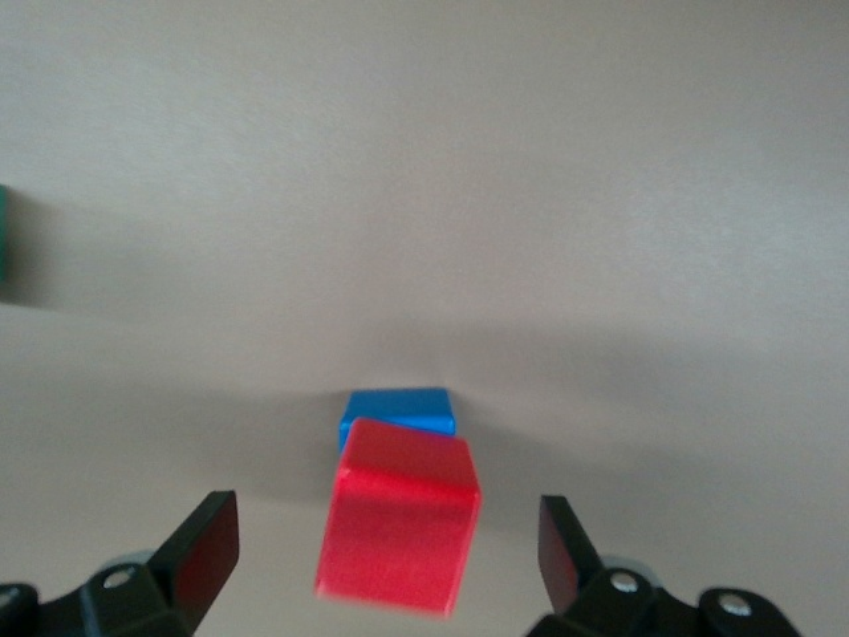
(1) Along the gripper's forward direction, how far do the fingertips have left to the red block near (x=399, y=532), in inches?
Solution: approximately 0.3 inches
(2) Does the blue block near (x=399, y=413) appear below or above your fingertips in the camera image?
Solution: above
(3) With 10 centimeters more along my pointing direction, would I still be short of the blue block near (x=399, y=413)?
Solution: no
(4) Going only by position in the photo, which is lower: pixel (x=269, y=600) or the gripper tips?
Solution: pixel (x=269, y=600)
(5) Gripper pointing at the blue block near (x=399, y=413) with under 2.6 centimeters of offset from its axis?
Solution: yes
